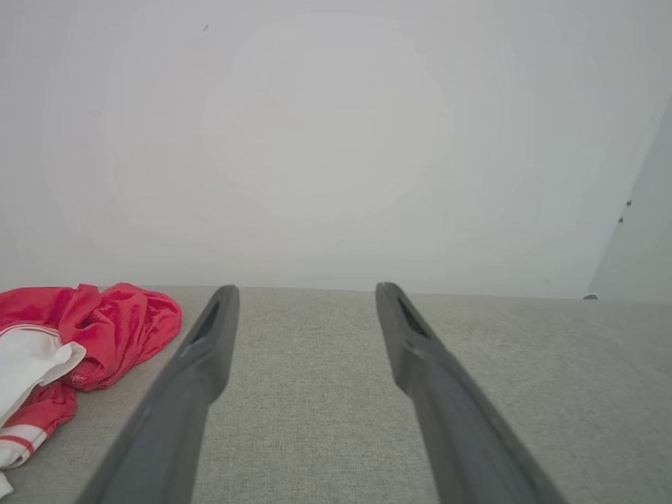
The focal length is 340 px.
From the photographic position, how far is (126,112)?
483mm

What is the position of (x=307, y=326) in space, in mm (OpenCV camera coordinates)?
(-32, 83, 386)

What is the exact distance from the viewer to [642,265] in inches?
30.30

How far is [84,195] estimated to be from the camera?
0.522 metres

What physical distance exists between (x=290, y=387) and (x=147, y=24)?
51.1 cm

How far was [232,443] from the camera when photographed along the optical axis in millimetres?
251

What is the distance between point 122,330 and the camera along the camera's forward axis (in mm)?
298

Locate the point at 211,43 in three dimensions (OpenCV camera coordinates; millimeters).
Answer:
(-179, -299, 468)

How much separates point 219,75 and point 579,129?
2.010ft

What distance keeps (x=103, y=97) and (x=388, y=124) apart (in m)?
0.436

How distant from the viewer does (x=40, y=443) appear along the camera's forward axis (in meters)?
0.223

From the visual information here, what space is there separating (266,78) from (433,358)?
0.525 meters

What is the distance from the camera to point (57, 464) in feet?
0.735

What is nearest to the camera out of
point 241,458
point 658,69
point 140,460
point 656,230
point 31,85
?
point 140,460

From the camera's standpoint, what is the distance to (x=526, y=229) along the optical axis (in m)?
0.685

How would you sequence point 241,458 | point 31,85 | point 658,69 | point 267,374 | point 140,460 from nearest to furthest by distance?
point 140,460 < point 241,458 < point 267,374 < point 31,85 < point 658,69

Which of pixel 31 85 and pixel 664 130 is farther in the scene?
pixel 664 130

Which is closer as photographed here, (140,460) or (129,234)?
(140,460)

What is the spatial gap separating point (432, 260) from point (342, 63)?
0.386 metres

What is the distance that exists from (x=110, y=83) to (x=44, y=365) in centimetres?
42.2

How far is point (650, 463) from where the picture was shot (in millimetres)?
263

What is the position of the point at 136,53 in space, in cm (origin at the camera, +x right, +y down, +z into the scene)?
(-28.5, -28.4, 45.5)

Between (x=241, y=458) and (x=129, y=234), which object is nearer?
(x=241, y=458)
